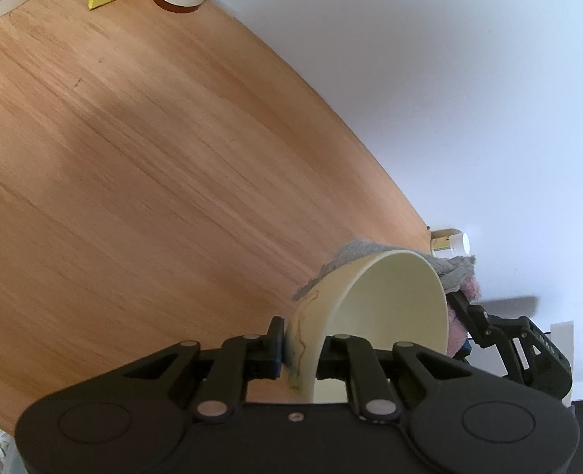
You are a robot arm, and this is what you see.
Q1. What depth does the camera see the point at (375, 78) at (meters)? Answer in JSON.
A1. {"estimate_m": 0.369}

Q2. How much further away from here is the point at (399, 311) than the point at (325, 411) (meters)? Answer in JSON.
A2. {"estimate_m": 0.129}

Q3. Please report the distance between the lens and the point at (285, 221). Report lengths in meters. Answer in JSON.
A3. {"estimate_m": 0.337}

